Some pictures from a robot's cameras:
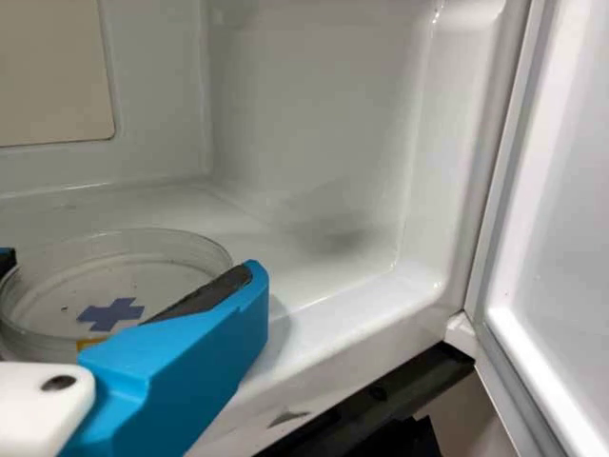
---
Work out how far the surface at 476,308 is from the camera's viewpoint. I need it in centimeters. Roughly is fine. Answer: 23 cm
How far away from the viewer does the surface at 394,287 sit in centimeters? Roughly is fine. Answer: 23 cm
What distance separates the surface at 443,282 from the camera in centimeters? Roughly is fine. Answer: 23 cm
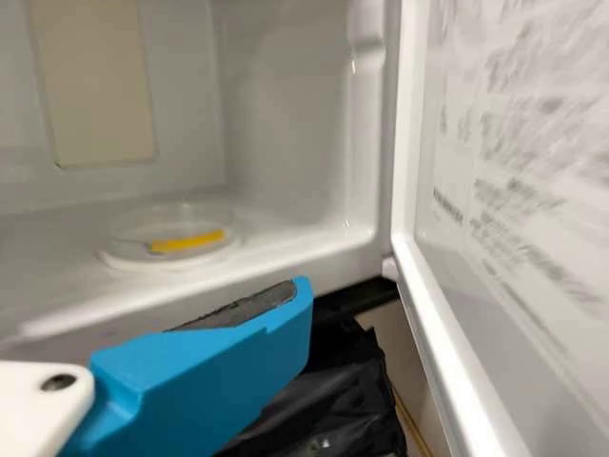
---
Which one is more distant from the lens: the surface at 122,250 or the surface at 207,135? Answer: The surface at 207,135
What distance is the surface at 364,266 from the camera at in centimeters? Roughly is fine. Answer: 34 cm
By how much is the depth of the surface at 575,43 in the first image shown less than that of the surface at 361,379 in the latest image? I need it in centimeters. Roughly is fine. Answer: 14 cm
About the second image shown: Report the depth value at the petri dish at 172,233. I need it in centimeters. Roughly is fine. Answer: 39 cm
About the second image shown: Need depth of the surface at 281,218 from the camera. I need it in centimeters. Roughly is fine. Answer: 42 cm
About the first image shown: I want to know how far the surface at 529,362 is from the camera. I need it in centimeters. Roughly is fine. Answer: 18 cm
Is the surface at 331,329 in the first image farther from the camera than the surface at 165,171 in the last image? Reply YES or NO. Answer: NO
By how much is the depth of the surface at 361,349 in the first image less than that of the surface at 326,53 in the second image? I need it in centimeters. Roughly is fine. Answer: 15 cm
